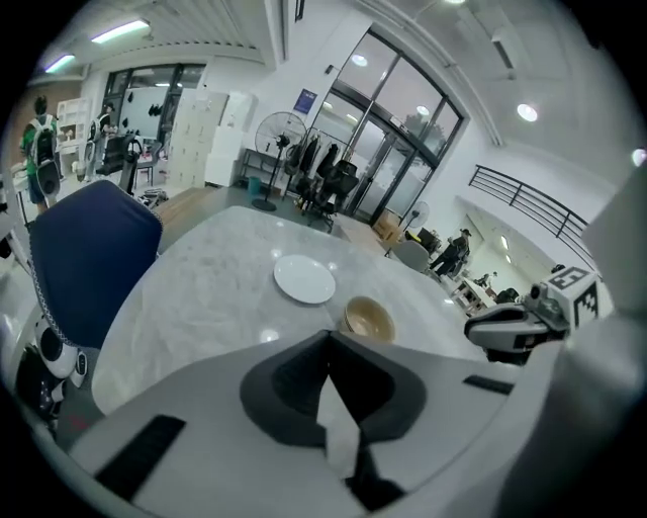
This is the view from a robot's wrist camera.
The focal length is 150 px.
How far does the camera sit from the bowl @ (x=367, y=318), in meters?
From the viewpoint of this photo, the bowl @ (x=367, y=318) is 0.331 m away.

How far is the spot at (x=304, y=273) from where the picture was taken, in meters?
The range from the camera to the spot at (x=304, y=273) is 0.374 m.

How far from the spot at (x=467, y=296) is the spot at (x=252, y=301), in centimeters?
As the crow flies, the spot at (x=252, y=301) to the spot at (x=467, y=296) is 504.0 cm.

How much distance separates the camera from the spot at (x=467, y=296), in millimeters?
The spot at (x=467, y=296) appears at a camera distance of 3231 mm.

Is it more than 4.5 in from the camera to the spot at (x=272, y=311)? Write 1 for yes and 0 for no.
1

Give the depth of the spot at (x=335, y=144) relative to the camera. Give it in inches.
Relative to the camera, the spot at (x=335, y=144) sits at a depth of 102.9 in.

